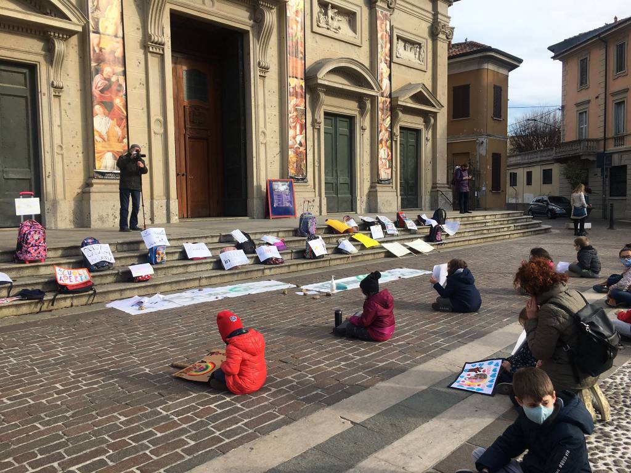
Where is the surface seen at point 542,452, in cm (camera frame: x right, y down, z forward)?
(121, 115, 264)

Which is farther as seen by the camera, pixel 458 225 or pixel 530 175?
pixel 530 175

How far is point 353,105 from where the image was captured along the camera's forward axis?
61.0ft

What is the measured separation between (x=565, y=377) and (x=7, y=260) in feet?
27.0

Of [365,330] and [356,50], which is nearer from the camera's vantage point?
[365,330]

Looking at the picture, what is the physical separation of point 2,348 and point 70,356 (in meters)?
0.91

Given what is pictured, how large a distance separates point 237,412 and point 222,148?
44.5 feet

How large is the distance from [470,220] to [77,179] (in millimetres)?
12845

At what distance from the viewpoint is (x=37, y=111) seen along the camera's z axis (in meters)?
11.6

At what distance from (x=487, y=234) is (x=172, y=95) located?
11026mm

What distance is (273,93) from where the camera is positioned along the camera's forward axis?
15930 mm

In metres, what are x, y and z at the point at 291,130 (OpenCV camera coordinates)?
(-0.79, -3.42, 16.06)

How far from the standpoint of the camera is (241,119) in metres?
15.6

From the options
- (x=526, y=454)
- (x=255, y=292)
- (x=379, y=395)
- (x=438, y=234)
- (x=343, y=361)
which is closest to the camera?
(x=526, y=454)

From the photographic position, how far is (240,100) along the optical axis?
15664mm

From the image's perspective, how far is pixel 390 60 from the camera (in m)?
19.8

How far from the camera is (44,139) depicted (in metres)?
11.5

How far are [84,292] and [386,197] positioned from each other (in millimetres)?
13632

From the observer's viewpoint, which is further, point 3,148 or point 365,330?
point 3,148

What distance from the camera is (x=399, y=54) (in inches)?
809

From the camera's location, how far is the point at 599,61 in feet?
117

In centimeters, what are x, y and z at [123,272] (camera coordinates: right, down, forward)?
(-328, 62, 848)

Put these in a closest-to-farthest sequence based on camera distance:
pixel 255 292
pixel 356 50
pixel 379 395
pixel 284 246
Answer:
pixel 379 395 → pixel 255 292 → pixel 284 246 → pixel 356 50
